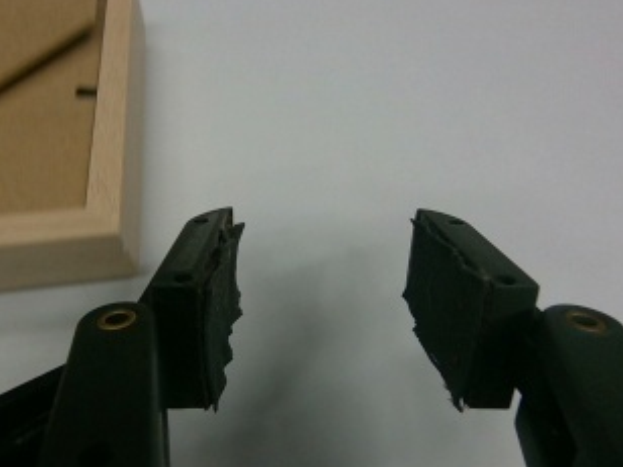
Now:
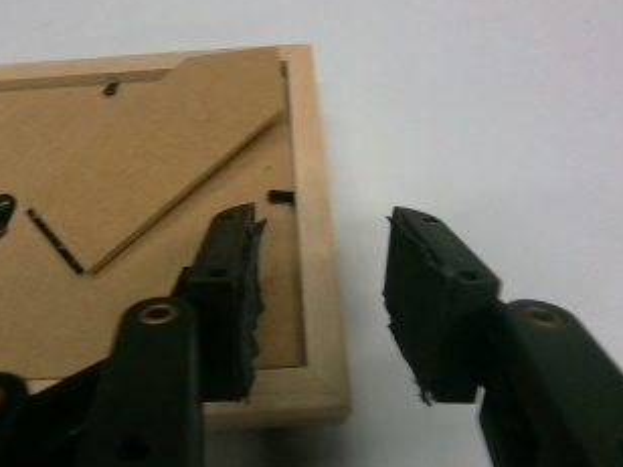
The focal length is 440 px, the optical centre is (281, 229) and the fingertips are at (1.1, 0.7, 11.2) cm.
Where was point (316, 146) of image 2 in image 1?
[124, 53]
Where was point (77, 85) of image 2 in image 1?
out of view
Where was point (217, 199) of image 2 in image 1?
[32, 97]
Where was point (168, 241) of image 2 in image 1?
out of view
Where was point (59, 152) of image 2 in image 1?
out of view
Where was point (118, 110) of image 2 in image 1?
out of view
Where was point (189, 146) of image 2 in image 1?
[2, 48]
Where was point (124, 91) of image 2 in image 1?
out of view
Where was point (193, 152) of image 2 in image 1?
[6, 53]
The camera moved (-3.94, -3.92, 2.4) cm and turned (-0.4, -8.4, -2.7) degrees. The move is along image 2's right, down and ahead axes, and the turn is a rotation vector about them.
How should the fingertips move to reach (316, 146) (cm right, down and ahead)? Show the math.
Same point in image 1: (124, 53)
Lens distortion: small
Corrected for the turn = (124, 53) rotated by (0.4, 8.4, 2.7) degrees = (201, 51)
Shift in x = 201 − 316 = -115 px
Pixels from centre = 201 − 281 = -80 px
Depth = (focal length × move right − pixels from centre × move ahead) / shift = (440 × (-3.94) − (-80) × 2.4) / (-115) = (-1733.6 − (-192)) / (-115) = -1541.6 / (-115) = 13.4 cm
Right of the camera = (x − centre x) × depth / focal length = (316 − 281) × 13.4 / 440 = 1.1 cm
Down from the camera = (y − centre y) × depth / focal length = (146 − 229) × 13.4 / 440 = -2.5 cm
From the fingertips = (right, down, depth) − fingertips = (1.1, -2.5, 13.4) − (1.1, 0.7, 11.2) = (0.0, -3.2, 2.2) cm
Is that point where the fingertips would close? no
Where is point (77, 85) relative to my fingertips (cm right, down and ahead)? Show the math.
Same point in image 1: out of view, so can't triangulate
Estimated depth ≈ 15.6 cm
Right of the camera = (x − centre x) × depth / focal length = (77 − 281) × 15.6 / 440 = -7.2 cm
Down from the camera = (y − centre y) × depth / focal length = (85 − 229) × 15.6 / 440 = -5.1 cm
From the fingertips = (right, down, depth) − fingertips = (-7.2, -5.1, 15.6) − (1.1, 0.7, 11.2) = (-8.3, -5.8, 4.4) cm
Is that point where the fingertips would close? no
